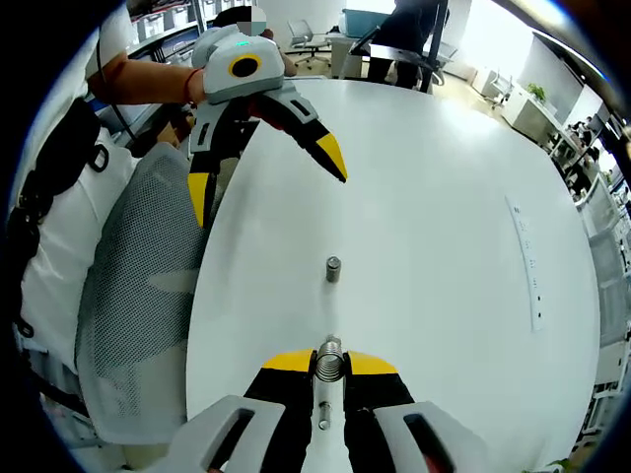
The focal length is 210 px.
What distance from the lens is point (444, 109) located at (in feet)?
1.49

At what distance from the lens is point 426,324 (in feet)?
0.79

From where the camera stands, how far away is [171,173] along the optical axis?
0.774 ft

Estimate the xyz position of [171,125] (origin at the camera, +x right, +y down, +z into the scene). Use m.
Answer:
(-1.238, -1.019, 1.108)

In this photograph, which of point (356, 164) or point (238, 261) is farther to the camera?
point (356, 164)

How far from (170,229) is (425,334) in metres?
0.39

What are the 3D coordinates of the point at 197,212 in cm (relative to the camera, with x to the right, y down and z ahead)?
(-10.9, -3.4, 15.3)

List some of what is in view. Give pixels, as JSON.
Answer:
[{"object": "white power strip", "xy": [527, 260]}]

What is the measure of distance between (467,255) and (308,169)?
11.80 inches

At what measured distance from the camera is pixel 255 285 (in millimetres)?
262

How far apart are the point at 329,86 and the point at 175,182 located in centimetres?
52.2

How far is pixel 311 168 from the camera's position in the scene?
33.9 cm

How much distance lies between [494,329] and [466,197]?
241 millimetres

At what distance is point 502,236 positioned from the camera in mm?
289

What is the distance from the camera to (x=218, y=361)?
22.2cm

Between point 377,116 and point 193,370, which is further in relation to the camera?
point 377,116

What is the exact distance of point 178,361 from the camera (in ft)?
0.75

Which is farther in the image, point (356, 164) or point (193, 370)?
point (356, 164)
